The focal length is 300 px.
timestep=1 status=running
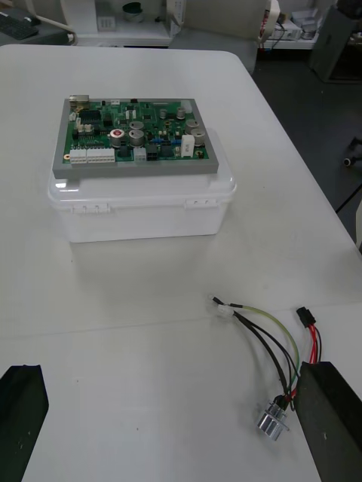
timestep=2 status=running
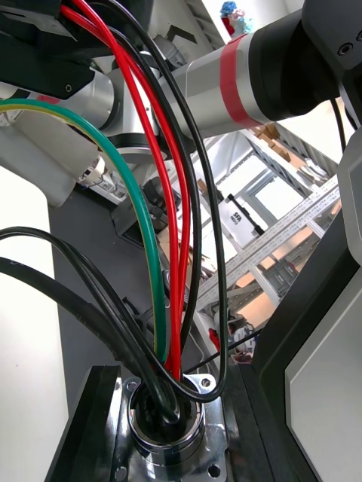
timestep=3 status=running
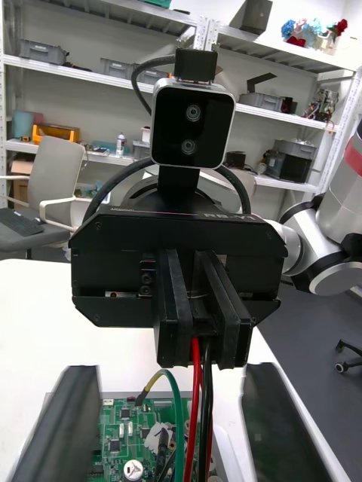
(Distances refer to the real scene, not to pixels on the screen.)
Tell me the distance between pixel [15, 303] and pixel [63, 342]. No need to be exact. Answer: 18 cm
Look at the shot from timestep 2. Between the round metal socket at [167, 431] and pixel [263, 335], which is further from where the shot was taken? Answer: Farther: pixel [263, 335]
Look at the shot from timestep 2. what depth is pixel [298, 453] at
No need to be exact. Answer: Looks like 15 cm.
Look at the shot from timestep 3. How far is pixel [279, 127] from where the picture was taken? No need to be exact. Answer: 299 cm from the camera.
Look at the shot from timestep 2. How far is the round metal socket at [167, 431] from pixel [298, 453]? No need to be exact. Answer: approx 11 cm
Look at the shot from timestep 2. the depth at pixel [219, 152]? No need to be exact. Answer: The camera is 364 cm from pixel [219, 152].
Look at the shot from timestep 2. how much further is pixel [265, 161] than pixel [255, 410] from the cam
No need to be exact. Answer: Roughly 337 cm.
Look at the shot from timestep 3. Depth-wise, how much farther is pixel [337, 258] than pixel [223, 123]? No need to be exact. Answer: 18 cm behind.
